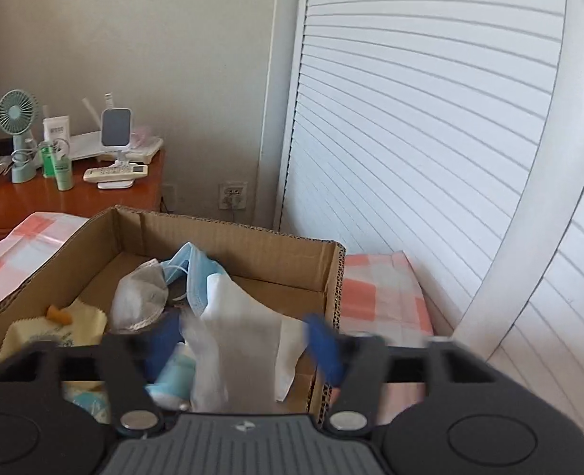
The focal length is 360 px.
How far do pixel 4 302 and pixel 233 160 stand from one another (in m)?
0.831

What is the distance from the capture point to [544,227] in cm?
21.9

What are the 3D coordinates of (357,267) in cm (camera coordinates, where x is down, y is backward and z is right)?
(3.7, -43.7, 8.2)

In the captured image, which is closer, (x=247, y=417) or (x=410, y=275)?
(x=247, y=417)

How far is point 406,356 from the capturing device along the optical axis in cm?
9.3

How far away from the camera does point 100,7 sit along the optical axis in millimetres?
640

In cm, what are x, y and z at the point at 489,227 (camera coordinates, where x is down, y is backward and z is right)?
(-1.0, -32.1, 20.2)

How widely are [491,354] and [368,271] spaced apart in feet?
0.624

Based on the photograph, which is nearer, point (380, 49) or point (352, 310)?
point (352, 310)

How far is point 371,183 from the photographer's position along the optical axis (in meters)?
0.553

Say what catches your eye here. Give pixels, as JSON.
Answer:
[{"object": "grey mesh pouch", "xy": [235, 365]}]

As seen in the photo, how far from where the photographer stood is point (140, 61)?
75.4 centimetres

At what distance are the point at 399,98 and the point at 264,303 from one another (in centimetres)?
33.2

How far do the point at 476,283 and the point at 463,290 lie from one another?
0.022m

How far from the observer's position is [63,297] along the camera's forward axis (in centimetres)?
28.3

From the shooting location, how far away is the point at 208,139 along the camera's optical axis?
93.2cm

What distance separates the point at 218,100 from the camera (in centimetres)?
87.9

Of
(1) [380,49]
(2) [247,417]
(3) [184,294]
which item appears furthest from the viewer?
(1) [380,49]
